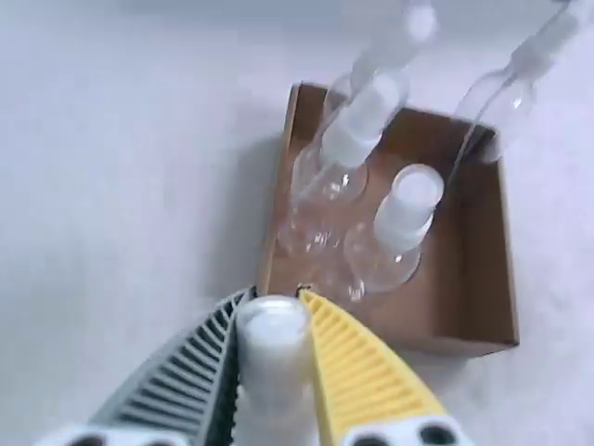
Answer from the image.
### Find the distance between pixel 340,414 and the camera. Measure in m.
Roughly 0.086 metres

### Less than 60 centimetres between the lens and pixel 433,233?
Yes

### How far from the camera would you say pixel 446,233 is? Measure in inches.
Roughly 12.2 inches

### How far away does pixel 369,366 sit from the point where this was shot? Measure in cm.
Roughly 9.8 centimetres

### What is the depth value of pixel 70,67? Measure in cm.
Roughly 30.9 centimetres

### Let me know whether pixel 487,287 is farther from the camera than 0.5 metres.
No

